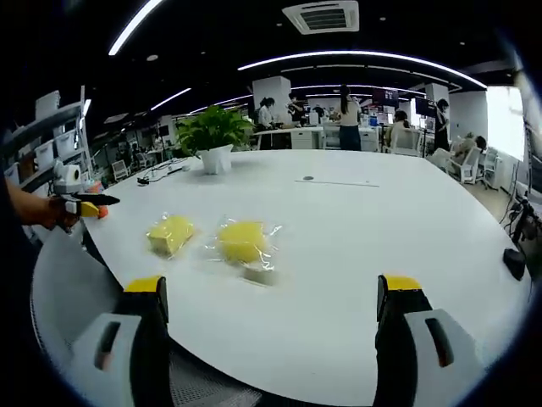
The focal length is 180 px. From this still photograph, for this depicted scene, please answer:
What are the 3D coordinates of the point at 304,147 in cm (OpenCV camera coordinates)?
(60.8, -99.4, 323.0)

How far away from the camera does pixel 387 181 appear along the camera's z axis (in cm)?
54.2

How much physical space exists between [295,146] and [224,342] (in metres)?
3.400

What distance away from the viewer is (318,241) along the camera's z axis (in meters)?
0.317

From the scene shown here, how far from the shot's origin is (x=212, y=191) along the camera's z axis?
2.095 ft

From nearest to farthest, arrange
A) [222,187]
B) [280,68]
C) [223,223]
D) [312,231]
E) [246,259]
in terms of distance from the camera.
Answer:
1. [246,259]
2. [312,231]
3. [223,223]
4. [222,187]
5. [280,68]

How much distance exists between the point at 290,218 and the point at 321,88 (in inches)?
253.90

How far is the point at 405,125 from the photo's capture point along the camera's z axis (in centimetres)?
175.8

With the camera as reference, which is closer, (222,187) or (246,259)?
(246,259)

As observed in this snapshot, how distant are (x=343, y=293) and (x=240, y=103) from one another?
20.738 ft

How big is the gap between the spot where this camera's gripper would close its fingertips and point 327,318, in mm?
114

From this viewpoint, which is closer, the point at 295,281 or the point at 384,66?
the point at 295,281

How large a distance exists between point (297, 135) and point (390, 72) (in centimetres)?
391.7

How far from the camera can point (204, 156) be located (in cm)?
77.0

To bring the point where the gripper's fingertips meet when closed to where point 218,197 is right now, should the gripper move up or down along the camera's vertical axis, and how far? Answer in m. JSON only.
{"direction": "up", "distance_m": 0.067}

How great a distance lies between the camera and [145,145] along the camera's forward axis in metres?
4.890

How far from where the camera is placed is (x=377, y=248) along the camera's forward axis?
27.0 cm

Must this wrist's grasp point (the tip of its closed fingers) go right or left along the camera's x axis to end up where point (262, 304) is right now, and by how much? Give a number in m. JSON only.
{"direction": "left", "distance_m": 0.023}

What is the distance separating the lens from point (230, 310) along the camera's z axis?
0.655ft

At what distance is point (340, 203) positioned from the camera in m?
0.441

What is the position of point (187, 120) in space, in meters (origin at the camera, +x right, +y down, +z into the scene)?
(-0.394, -0.372, 0.707)

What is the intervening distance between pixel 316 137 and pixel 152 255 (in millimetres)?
3373

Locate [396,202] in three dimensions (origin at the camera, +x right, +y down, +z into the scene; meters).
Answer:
(0.341, 0.004, 0.403)

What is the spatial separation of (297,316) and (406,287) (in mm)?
154

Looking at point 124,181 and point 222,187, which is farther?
point 124,181

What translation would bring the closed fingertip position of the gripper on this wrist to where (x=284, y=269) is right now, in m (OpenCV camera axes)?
(0.009, 0.051, 0.136)

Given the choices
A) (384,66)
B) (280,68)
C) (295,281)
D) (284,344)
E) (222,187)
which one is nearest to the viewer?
(284,344)
